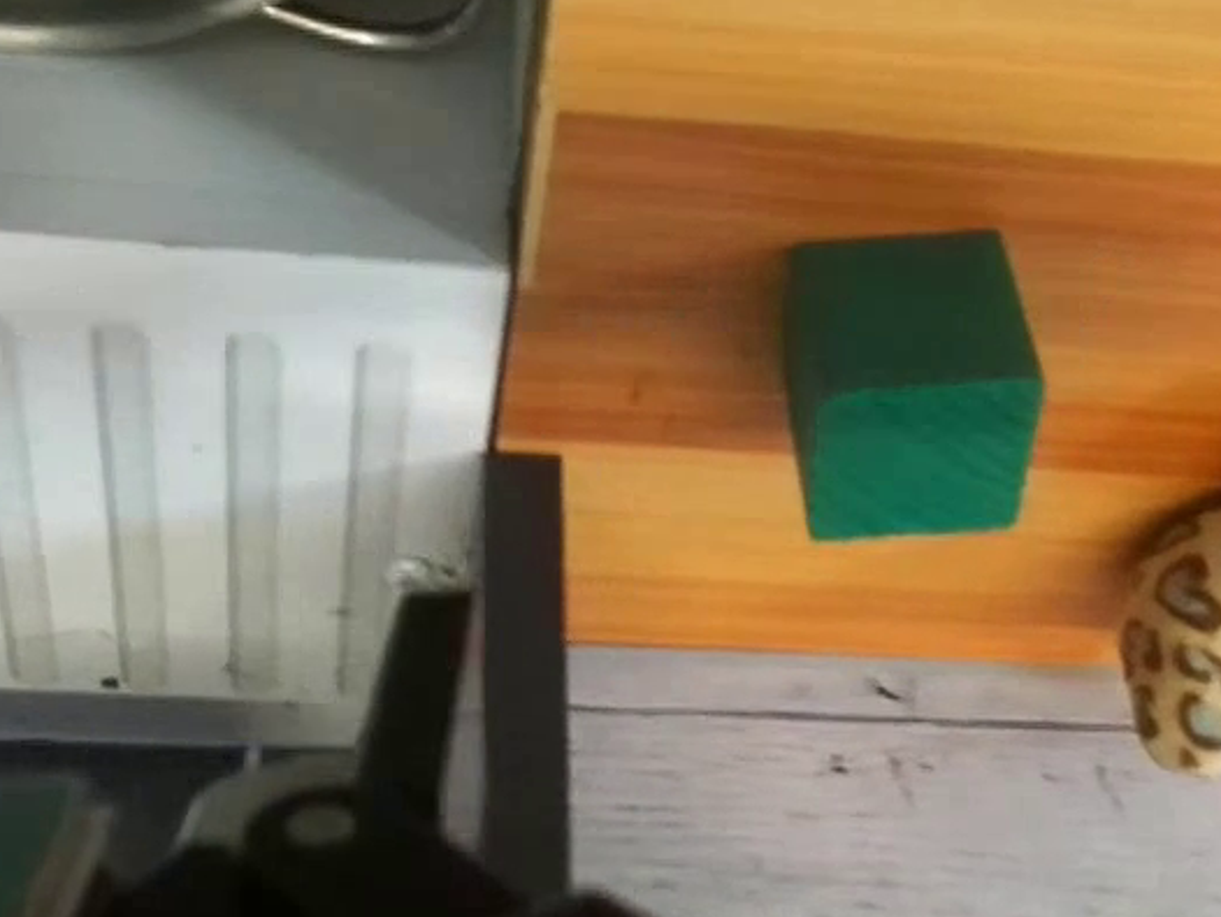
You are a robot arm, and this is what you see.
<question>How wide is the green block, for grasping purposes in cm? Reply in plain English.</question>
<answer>For the green block, the width is 3.2 cm.</answer>
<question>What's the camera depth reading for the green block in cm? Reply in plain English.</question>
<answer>The green block is at a depth of 21.2 cm.</answer>
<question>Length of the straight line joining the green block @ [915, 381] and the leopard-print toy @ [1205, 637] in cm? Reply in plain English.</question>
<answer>Going straight from the green block to the leopard-print toy covers 7.7 cm.</answer>
